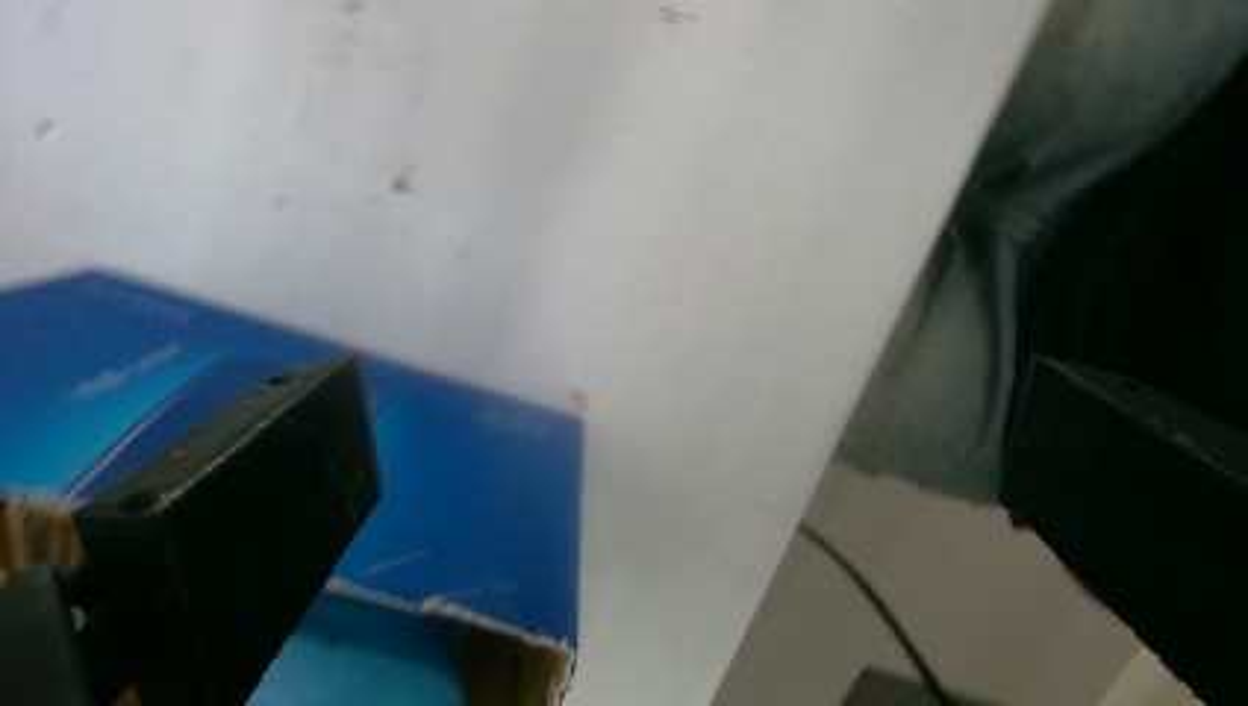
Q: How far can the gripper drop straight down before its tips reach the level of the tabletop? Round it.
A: about 21cm
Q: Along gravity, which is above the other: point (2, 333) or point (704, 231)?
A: point (2, 333)
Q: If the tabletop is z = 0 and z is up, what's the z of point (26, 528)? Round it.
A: about 16cm
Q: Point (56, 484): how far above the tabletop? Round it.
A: about 15cm
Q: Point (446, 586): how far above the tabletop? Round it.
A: about 15cm
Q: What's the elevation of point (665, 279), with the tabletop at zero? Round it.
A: about 0cm
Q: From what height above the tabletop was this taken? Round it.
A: about 31cm
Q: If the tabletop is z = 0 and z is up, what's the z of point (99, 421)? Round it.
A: about 12cm
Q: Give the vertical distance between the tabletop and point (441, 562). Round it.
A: about 14cm
